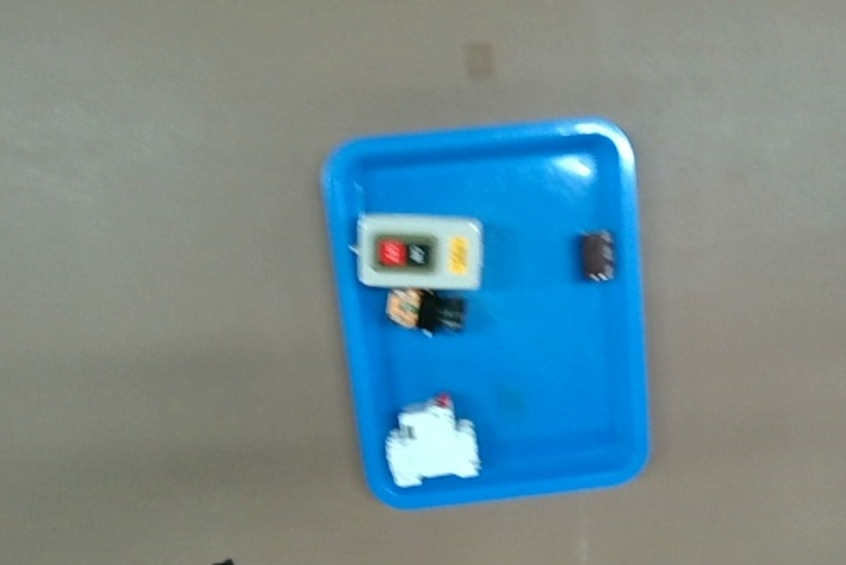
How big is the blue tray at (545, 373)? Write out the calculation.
Real size: about 32.9 cm
Opposite edges: (474, 129), (508, 497)
Size in pixels = sqrt((508 - 474)^2 + (497 - 129)^2) = 370 px
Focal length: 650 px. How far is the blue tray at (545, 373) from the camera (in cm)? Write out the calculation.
Depth = focal length * real size / size in pixels = 650 * 32.9 / 370 = 57.8 cm
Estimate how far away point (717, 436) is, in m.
0.645
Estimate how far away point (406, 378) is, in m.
0.610
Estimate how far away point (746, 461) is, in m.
0.653
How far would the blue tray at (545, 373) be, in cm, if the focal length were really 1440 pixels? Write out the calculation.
Depth = focal length * real size / size in pixels = 1440 * 32.9 / 370 = 128.0 cm
